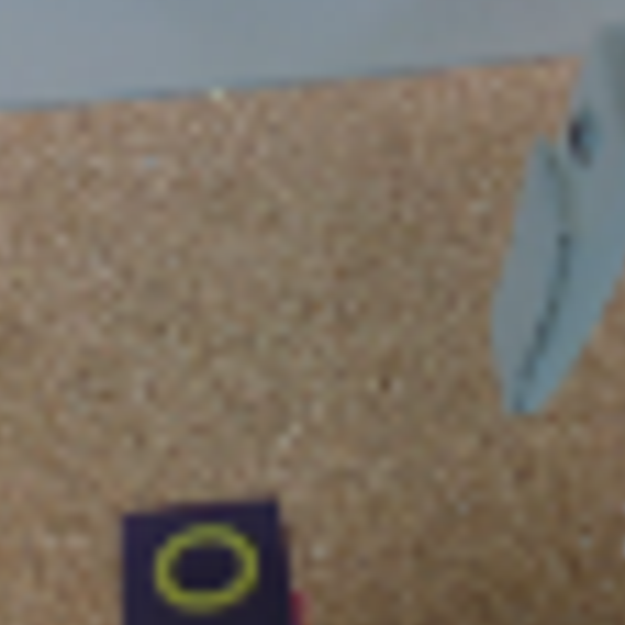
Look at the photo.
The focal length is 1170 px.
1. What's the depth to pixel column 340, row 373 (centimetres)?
approx. 36.9 cm
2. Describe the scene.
A speckled brown surface, like cork or particle board, fills most of the view, with a plain grey area beyond its far edge. A dark purple square with a yellow ring sits near the bottom, left of centre. A grey gripper finger reaches in from the right.
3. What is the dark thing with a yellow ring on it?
It looks like a dark purple block or card with a yellow ring marked on its top.
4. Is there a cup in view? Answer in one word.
No
